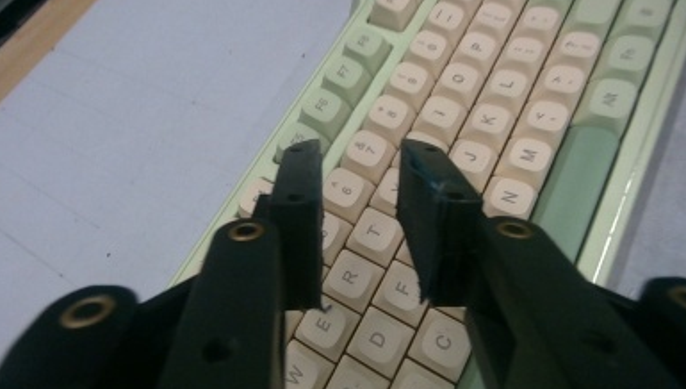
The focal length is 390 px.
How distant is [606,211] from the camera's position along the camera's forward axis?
0.14m

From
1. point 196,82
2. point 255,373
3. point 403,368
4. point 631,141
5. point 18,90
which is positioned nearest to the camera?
point 255,373

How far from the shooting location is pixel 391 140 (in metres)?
0.16

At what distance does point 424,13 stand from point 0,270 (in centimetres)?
26.5

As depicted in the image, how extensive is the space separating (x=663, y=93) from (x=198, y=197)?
215 millimetres

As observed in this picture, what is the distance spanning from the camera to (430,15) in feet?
0.58

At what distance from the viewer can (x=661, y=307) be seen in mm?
60

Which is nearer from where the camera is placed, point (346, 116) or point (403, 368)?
point (403, 368)

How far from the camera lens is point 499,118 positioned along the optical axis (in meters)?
0.15

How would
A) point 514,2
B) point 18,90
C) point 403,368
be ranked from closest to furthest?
point 403,368, point 514,2, point 18,90

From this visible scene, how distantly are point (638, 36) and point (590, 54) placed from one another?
0.070 ft

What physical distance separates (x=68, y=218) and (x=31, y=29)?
242 millimetres

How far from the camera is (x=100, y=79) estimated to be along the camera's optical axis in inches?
10.44

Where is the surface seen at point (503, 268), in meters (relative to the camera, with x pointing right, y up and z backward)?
(0.029, -0.013, -0.069)

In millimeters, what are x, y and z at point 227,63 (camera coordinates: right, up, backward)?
(-74, 83, -246)

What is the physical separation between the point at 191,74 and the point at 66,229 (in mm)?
118

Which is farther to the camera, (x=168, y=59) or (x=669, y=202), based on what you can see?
(x=168, y=59)

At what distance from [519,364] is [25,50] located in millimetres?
428

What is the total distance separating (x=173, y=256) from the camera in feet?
0.64

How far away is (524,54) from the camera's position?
16.3cm

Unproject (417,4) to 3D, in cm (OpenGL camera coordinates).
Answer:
(3.6, 9.2, -18.9)

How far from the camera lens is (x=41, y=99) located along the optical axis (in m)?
0.27

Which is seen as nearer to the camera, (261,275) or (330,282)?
(261,275)
